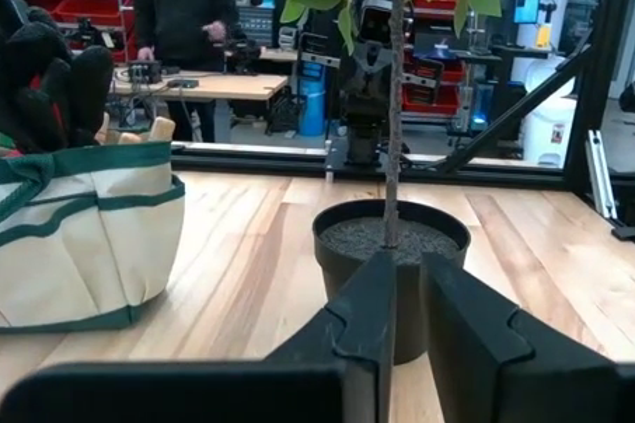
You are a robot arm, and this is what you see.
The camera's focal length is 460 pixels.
How far are the tips of the gripper jaws from the fabric at (48, 237) in cm? Answer: approx. 30.4 centimetres
What is the depth value of the handle at (32, 165) in cm? Answer: approx. 30.5 centimetres
how far left or right do the fingers have to go to be in line with the handle at (32, 165)
Give it in cm. Answer: left 23.8 centimetres
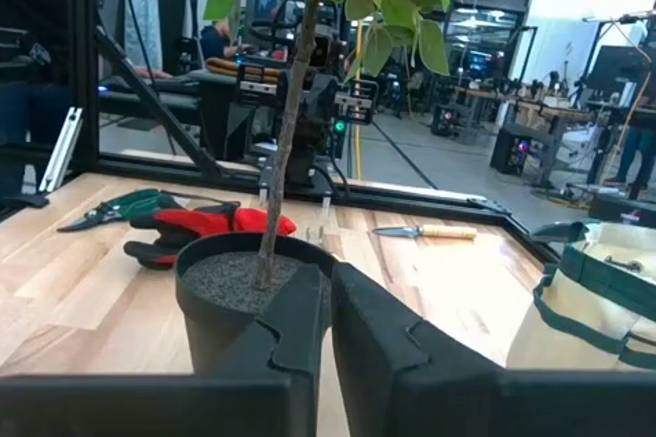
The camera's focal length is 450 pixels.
How far are the tips of the gripper jaws from the bag at (627, 312) in cm? Answer: approx. 24.0 centimetres
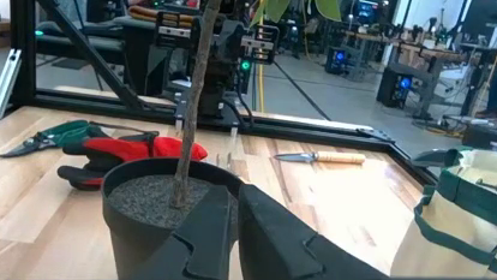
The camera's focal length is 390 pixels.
How far are the tips of the gripper jaws from the bag at (496, 227) in cm? Answer: approx. 24.0 centimetres
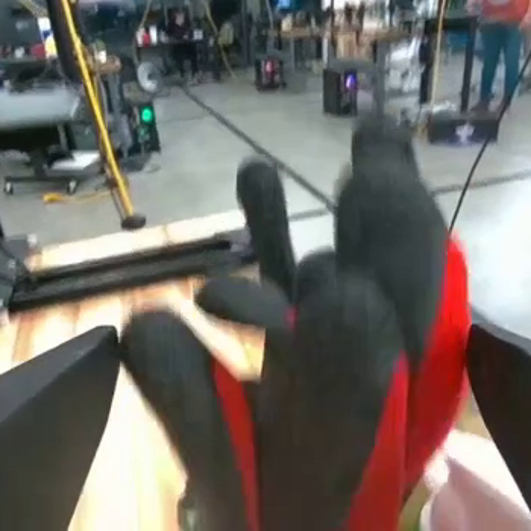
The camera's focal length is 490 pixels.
How far are the tips of the gripper jaws from the glove at (305, 448) in cm? Answer: approx. 2.2 centimetres
